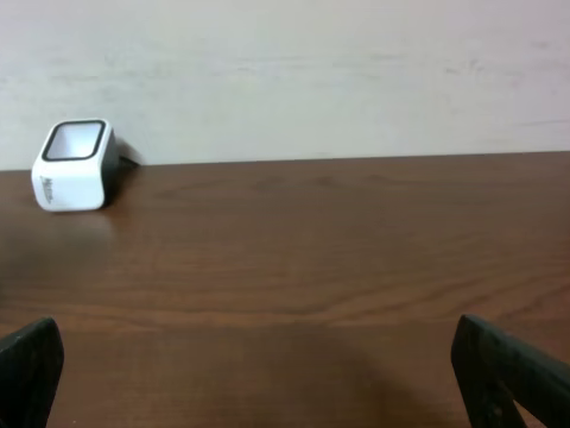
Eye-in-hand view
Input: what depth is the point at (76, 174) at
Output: 45 cm
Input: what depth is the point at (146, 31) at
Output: 50 cm
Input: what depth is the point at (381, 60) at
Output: 55 cm
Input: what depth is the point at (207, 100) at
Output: 56 cm
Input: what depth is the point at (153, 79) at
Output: 54 cm
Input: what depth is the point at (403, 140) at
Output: 61 cm
